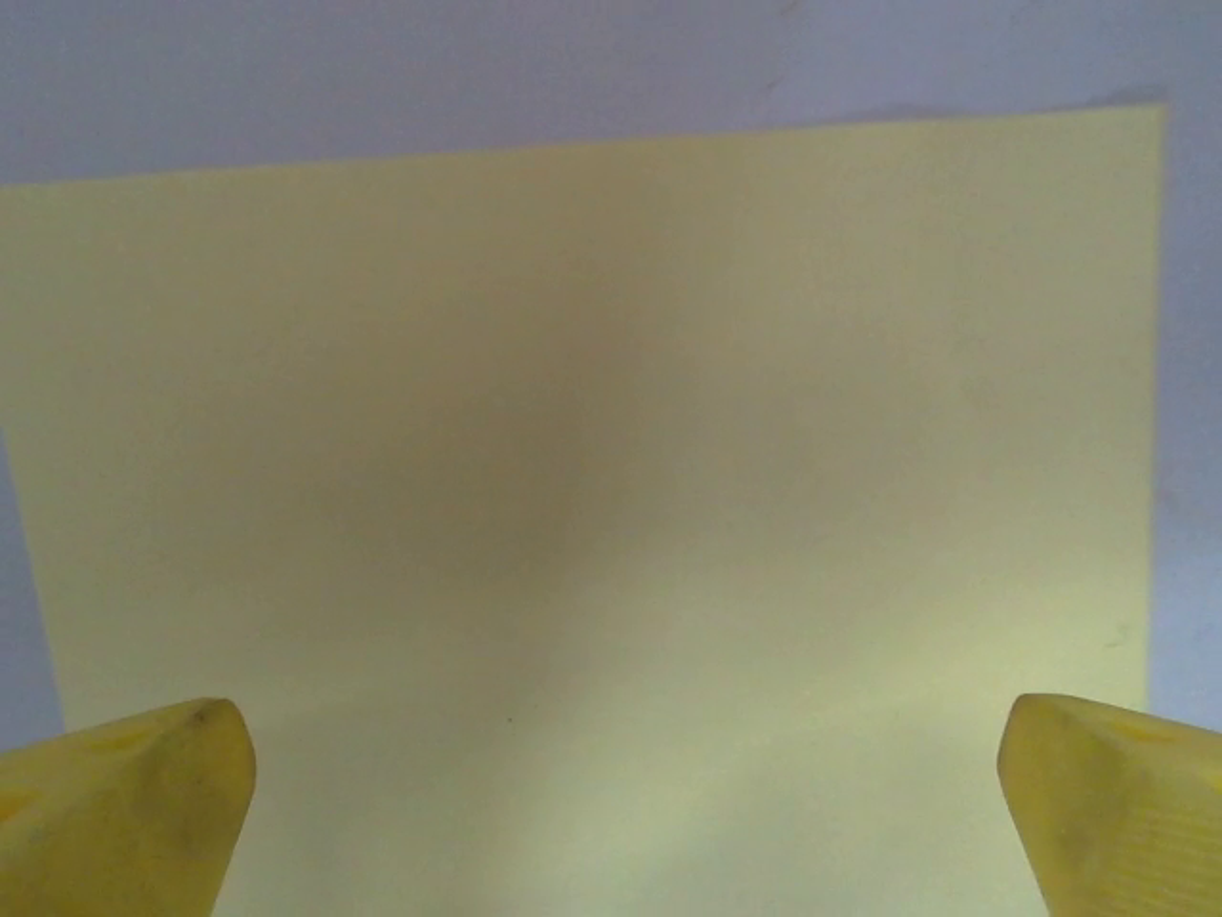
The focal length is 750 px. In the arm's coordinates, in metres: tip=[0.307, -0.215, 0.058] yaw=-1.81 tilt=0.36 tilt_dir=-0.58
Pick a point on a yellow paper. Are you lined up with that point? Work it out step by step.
Yellow paper: pixel (625, 514)
Spot straight below the gripper: (594, 629)
Offset right in the image ≈ 0.006 m
Offset up in the image ≈ 0.020 m
Image right, in the arm's axes = (cos(yaw), sin(yaw)) = (cos(-1.81), sin(-1.81)) = (-0.237, -0.972)
Image up, in the arm's axes = (-sin(yaw), cos(yaw)) = (0.972, -0.237)
Move = offset right · image right + offset up · image up = 0.006 · (-0.237, -0.972) + 0.020 · (0.972, -0.237) = (0.018, -0.011) m
New position = tip + move = (0.307, -0.215) + (0.018, -0.011) = (0.325, -0.226) m
Distance to move = √(0.018² + (-0.011)²) = 0.021 m
Lined up (within 0.02 m)? 0.021 ≥ 0.02, so no
